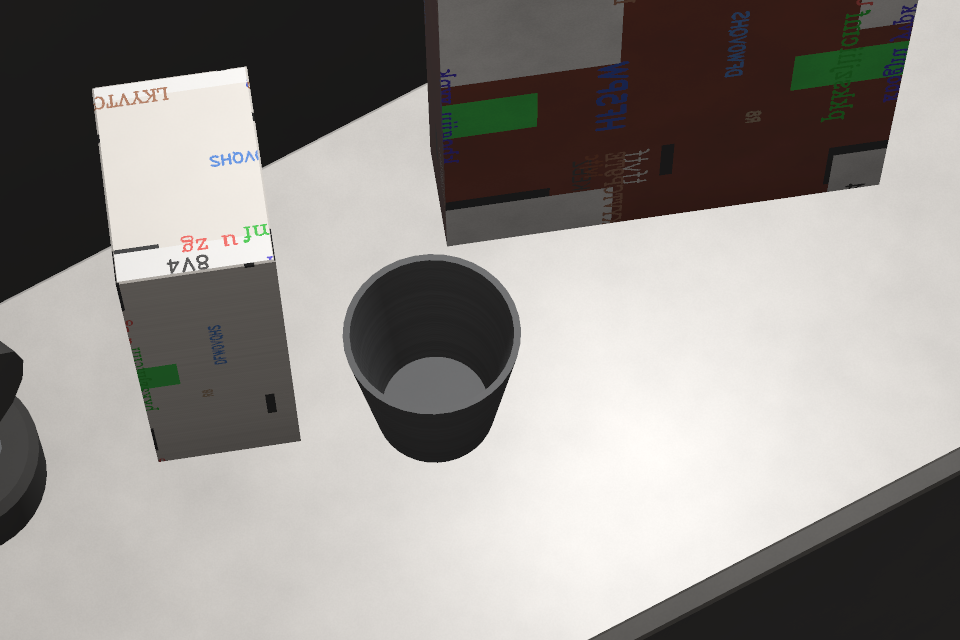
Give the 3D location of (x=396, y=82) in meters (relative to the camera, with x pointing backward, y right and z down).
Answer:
(-1.702, -0.044, -0.125)

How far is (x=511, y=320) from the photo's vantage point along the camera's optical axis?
1.392 meters

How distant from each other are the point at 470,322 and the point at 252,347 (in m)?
0.119

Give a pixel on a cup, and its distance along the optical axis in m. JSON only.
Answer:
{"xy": [432, 353], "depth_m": 1.461}

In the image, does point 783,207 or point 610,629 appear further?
point 783,207

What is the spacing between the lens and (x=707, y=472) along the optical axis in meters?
1.441

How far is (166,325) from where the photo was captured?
132.7 centimetres

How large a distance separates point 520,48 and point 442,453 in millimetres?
196

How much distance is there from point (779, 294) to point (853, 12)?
16.9cm

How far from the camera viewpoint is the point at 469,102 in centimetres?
137.7

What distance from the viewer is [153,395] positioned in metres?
1.383

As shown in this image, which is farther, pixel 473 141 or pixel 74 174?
pixel 74 174

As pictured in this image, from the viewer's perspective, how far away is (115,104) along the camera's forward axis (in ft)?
4.344

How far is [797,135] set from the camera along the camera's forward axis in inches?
57.06

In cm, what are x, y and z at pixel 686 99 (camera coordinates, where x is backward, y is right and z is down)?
(-140.4, 9.0, -9.6)

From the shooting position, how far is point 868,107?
1.436 metres

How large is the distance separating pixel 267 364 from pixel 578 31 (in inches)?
7.65

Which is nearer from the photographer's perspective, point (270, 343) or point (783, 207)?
point (270, 343)
